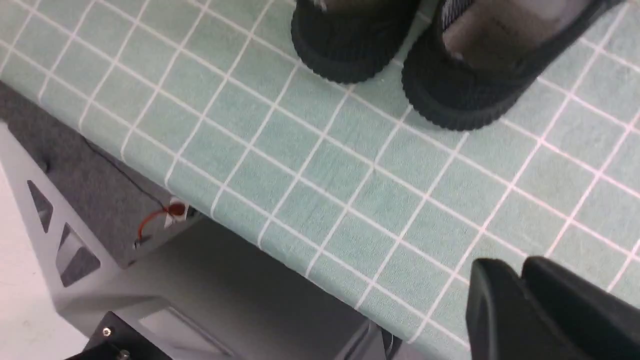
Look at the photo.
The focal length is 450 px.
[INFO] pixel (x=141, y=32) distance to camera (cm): 38.7
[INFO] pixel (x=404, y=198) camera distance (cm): 35.3
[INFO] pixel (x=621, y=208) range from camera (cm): 33.1
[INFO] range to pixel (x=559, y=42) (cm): 26.9
